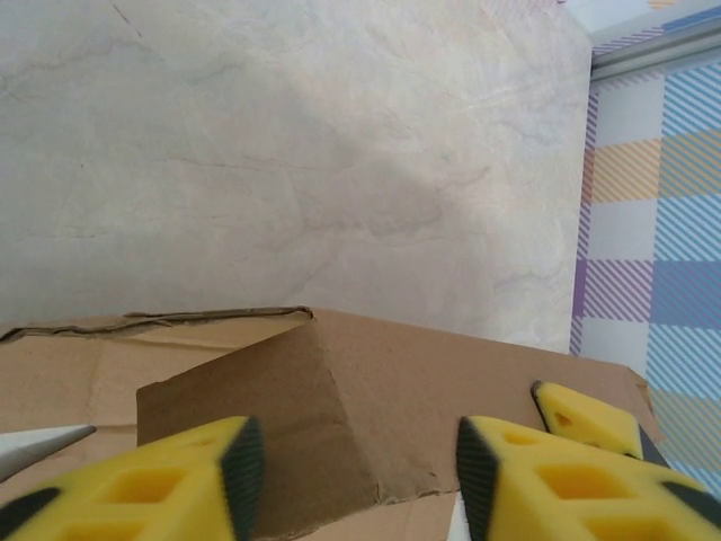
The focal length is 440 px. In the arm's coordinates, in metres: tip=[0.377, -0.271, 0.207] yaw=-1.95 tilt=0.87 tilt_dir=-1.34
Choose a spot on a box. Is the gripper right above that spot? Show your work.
Box: pixel (358, 399)
Spot straight below the gripper: (346, 435)
Error right in the picture ≈ 0.009 m
Error up in the picture ≈ 0.005 m
Picture right, in the arm's axes = (cos(yaw), sin(yaw)) = (cos(-1.95), sin(-1.95)) = (-0.370, -0.929)
Picture up, in the arm's axes = (-sin(yaw), cos(yaw)) = (0.929, -0.370)
Move = error right × picture right + error up × picture up = 0.009 × (-0.370, -0.929) + 0.005 × (0.929, -0.370) = (0.001, -0.010) m
Goal = tip + move = (0.377, -0.271) + (0.001, -0.010) = (0.378, -0.281) m
Length of the move = √(0.001² + (-0.010)²) = 0.010 m
Lined up (within 0.02 m)? 0.010 < 0.02, so yes
